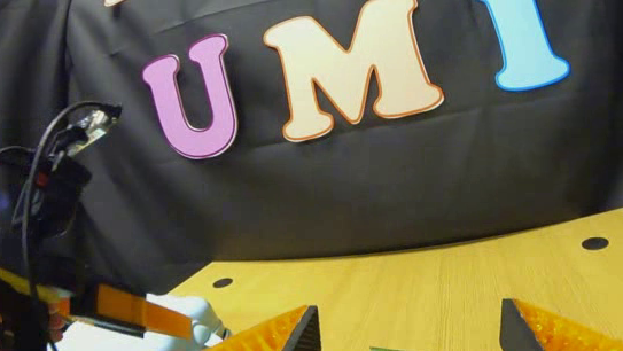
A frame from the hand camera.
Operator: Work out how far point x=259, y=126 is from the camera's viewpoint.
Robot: 87.2 cm
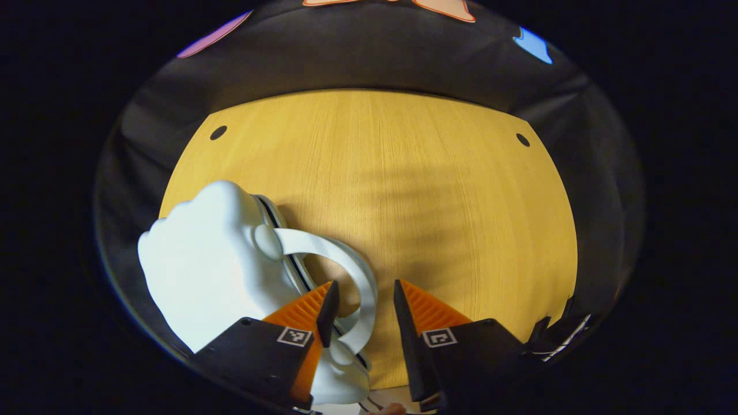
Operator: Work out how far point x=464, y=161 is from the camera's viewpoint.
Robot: 35.0 cm
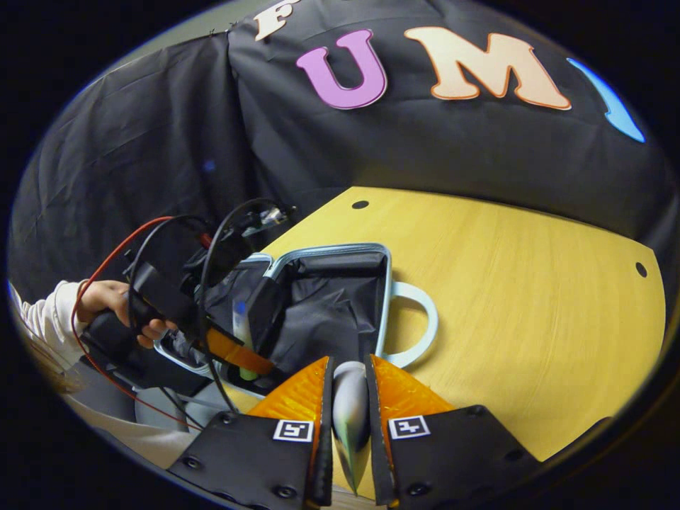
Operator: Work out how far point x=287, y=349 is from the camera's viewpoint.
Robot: 34.3 cm
